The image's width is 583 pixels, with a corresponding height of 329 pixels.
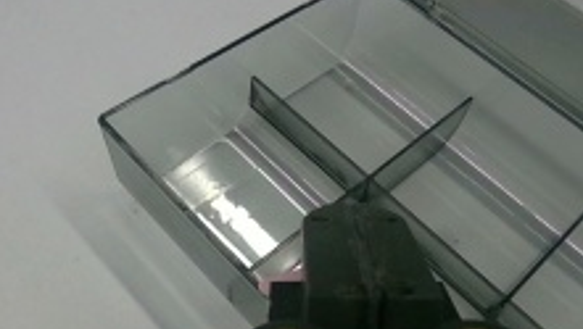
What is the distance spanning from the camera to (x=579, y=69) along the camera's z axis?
273 mm

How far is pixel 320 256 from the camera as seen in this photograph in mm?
89

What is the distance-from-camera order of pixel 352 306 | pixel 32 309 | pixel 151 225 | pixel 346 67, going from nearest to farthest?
pixel 352 306 → pixel 32 309 → pixel 151 225 → pixel 346 67

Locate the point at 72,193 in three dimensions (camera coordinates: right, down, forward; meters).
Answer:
(-0.079, 0.011, 0.209)

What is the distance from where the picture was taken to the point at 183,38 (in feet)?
0.86

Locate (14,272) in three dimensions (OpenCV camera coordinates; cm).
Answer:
(-9.2, 3.6, 18.9)

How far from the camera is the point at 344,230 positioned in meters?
0.10

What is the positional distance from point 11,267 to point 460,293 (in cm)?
14.9

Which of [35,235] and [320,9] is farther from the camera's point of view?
[320,9]

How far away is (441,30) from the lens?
0.712 ft

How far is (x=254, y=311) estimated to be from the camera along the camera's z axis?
16.2cm

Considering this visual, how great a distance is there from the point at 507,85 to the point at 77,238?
16.1 cm

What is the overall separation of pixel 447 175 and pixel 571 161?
4.5 centimetres

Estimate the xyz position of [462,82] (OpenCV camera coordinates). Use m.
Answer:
(0.068, -0.032, 0.229)

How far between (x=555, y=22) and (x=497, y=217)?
13.0 cm

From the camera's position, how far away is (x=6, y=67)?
243 mm

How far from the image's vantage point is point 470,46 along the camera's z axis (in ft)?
0.69

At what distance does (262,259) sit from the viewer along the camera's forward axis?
0.624 ft

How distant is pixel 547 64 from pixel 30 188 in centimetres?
23.1

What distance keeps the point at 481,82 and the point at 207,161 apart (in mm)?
108

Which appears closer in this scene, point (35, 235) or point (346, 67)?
point (35, 235)

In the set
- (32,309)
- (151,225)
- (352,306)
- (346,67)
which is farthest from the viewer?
(346,67)

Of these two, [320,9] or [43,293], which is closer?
[43,293]
